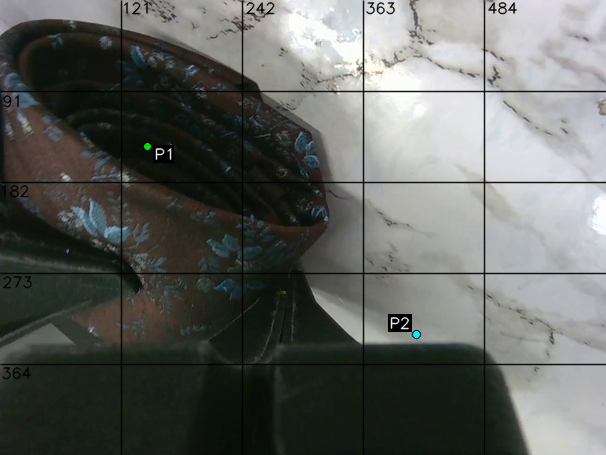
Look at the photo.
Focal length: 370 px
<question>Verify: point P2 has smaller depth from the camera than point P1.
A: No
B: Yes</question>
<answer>A</answer>
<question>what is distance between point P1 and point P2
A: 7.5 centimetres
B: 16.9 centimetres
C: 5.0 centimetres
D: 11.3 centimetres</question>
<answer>D</answer>
